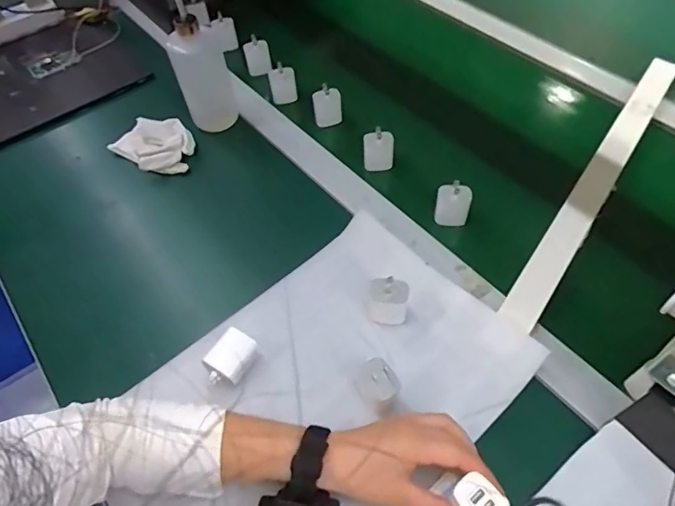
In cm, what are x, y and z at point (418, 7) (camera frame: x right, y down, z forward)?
(15.7, -47.8, 93.0)

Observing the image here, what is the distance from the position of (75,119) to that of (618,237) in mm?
798

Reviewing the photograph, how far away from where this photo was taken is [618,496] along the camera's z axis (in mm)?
409

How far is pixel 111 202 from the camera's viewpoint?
67.3 centimetres

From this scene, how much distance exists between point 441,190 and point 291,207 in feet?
0.678

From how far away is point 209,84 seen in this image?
75.6cm

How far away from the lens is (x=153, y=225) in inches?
26.55

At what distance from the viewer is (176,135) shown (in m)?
0.713

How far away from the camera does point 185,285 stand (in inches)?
27.34

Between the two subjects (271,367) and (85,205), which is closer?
(271,367)

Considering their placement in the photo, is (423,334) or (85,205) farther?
(85,205)

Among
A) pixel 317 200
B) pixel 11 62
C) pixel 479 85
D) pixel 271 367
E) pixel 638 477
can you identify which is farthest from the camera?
pixel 479 85

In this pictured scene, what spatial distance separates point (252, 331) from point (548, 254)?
34.9 cm

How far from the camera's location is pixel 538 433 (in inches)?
17.63

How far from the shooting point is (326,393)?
0.496 meters

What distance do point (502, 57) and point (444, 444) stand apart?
83.3 centimetres

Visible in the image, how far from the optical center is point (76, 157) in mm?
702

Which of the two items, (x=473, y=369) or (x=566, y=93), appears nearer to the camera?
(x=473, y=369)

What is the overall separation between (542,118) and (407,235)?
24.52 inches

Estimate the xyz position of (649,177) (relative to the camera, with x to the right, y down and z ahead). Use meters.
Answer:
(0.411, -0.099, 0.628)

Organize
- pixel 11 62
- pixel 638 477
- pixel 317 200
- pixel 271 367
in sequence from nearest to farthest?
pixel 638 477 → pixel 271 367 → pixel 317 200 → pixel 11 62

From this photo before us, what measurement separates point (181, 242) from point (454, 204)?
1.256ft

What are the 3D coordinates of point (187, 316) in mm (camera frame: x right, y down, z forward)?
(-222, 94, 704)
